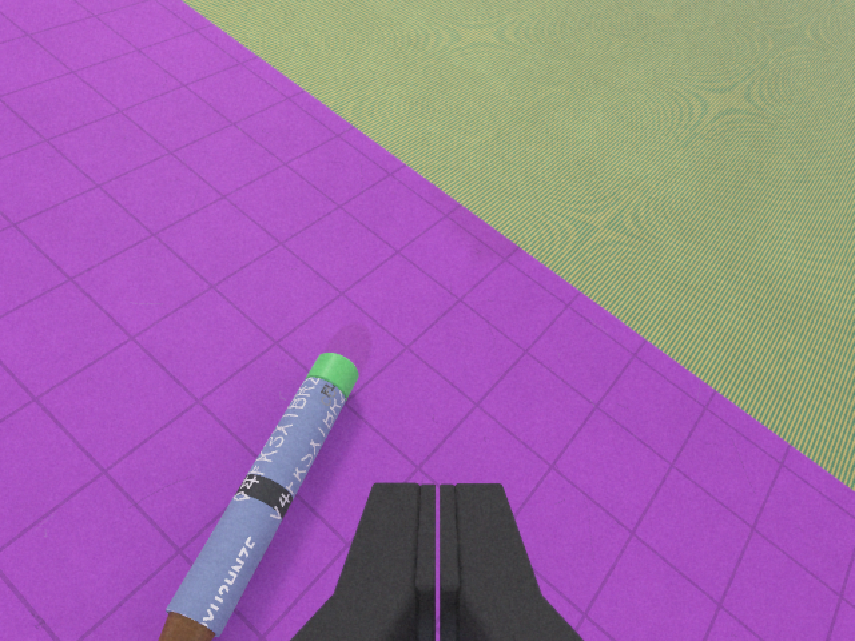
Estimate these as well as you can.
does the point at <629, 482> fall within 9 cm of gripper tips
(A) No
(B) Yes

(A)

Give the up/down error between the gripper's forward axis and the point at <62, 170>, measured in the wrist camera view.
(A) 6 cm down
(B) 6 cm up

(B)

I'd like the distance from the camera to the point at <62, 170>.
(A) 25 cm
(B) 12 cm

(A)

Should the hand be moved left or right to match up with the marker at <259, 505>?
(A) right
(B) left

(B)

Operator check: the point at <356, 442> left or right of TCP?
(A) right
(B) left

(B)

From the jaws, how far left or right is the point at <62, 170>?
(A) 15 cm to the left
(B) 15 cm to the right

(A)

